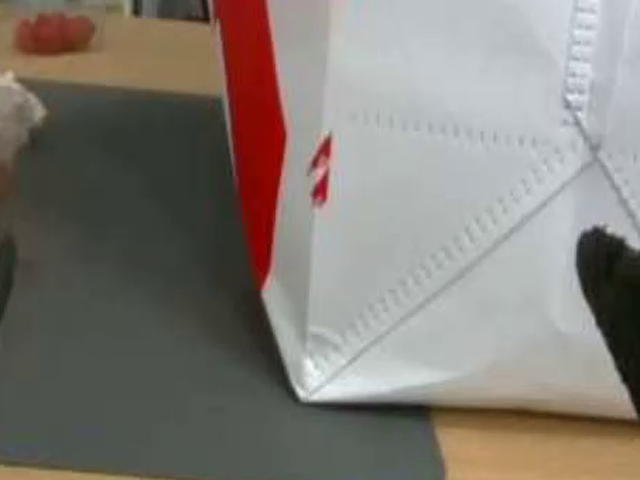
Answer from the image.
Q: How far is pixel column 52, row 75 from me, looking through this camera, in cm?
A: 62.5
Q: How far is it from pixel column 287, row 38 over to pixel column 52, row 75, in cm?
A: 42.1
Q: Pixel column 208, row 469 and pixel column 60, row 112: distance, in cm?
A: 35.5
